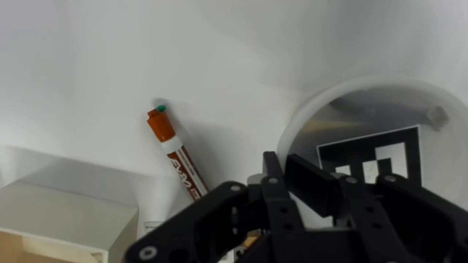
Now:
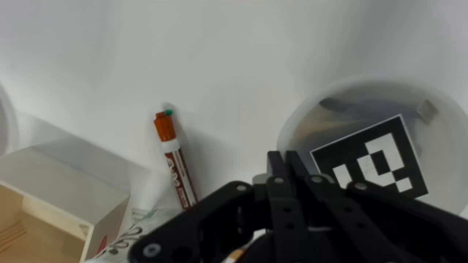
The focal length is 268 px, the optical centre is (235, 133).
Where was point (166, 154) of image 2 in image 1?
[168, 155]
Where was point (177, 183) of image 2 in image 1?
[188, 184]
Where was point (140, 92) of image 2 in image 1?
[124, 93]
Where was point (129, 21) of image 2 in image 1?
[94, 13]
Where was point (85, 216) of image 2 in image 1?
[94, 243]
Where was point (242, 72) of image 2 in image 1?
[234, 45]
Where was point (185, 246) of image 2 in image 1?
on the gripper
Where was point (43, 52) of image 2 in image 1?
[4, 71]
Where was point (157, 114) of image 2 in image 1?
[149, 113]
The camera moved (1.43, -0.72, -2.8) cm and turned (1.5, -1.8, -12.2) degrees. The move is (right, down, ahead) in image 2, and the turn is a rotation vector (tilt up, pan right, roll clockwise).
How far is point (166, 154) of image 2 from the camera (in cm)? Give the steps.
Same point in image 1: (168, 155)
Lens distortion: small
Corrected for the turn = (168, 155) rotated by (-1.5, 1.8, 12.2) degrees = (173, 148)
Parallax in x = 173 - 166 = 7 px, too small to triangulate
Depth by eye ~ 26.9 cm
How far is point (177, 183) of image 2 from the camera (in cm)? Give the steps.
Same point in image 1: (188, 184)
Lens distortion: small
Corrected for the turn = (188, 184) rotated by (-1.5, 1.8, 12.2) degrees = (186, 181)
Parallax in x = 186 - 177 = 9 px, too small to triangulate
Depth by eye ~ 27.6 cm
